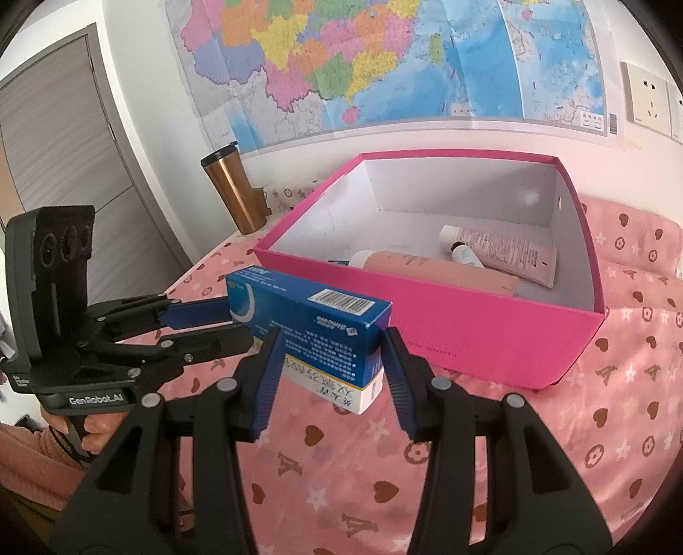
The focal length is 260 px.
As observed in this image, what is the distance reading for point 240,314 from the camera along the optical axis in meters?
0.16

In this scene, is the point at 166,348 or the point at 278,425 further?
the point at 278,425

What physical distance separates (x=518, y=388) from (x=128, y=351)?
0.883 ft

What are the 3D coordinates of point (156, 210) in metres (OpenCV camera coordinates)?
(-0.942, -0.314, 1.174)

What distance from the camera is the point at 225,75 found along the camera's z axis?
0.46 metres

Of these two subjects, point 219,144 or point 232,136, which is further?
point 219,144

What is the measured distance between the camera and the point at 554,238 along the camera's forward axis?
239 mm

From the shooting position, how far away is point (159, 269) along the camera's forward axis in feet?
4.11

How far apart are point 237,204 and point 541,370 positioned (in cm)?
55.6

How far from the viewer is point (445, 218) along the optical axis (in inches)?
14.10

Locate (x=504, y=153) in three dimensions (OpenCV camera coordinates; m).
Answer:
(0.213, -0.140, 0.249)

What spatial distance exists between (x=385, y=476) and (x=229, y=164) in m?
0.54

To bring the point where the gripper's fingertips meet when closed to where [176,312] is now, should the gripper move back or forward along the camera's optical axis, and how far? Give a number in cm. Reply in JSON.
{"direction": "forward", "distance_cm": 3.1}

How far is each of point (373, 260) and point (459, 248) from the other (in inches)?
3.74

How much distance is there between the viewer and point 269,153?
553 millimetres

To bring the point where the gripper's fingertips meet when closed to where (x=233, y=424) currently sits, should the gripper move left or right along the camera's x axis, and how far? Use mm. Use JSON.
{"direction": "left", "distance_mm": 30}

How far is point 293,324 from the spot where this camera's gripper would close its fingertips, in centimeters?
2.2

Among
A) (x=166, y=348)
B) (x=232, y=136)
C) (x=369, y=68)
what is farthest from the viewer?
(x=232, y=136)

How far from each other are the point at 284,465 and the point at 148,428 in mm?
169

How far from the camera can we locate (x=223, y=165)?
18.05 inches

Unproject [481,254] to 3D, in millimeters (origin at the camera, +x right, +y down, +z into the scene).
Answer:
(166, -15, 257)

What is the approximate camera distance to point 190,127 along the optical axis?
2.218 feet

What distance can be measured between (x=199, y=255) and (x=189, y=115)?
0.92 m

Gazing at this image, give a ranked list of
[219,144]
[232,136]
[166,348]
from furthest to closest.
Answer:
[219,144]
[232,136]
[166,348]

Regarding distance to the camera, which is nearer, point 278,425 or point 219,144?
point 278,425

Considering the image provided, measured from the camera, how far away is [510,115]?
23.9 centimetres

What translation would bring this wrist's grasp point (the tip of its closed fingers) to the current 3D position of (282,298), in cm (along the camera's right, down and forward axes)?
(-2.6, -2.1, 0.3)
